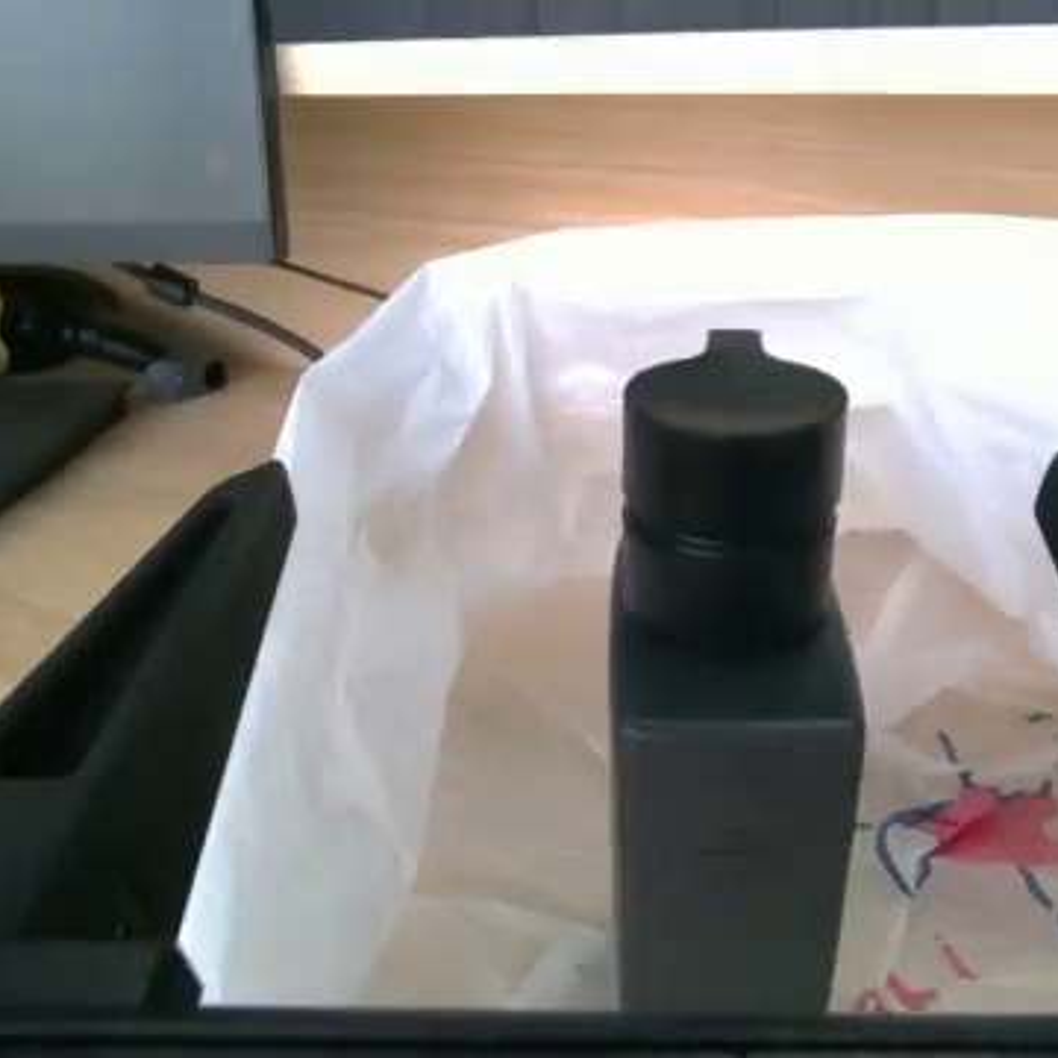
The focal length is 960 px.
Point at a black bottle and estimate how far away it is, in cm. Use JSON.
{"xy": [739, 730], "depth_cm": 13.3}
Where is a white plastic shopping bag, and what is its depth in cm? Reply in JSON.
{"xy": [1027, 339], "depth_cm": 21.6}
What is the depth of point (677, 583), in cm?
14.0
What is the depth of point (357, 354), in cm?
21.3
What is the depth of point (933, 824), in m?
0.241
